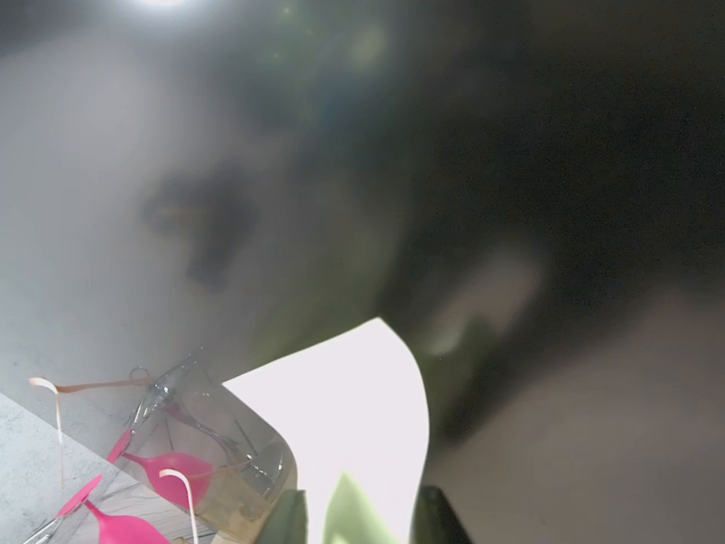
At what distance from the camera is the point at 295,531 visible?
3.12 inches

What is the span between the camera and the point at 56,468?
683 mm

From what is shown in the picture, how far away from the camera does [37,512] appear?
65.0cm

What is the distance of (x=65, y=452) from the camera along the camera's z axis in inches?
27.41

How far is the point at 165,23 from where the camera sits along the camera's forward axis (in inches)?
3.09

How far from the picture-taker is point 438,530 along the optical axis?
0.251ft

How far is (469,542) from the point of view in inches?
2.93

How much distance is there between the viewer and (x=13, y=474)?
646mm
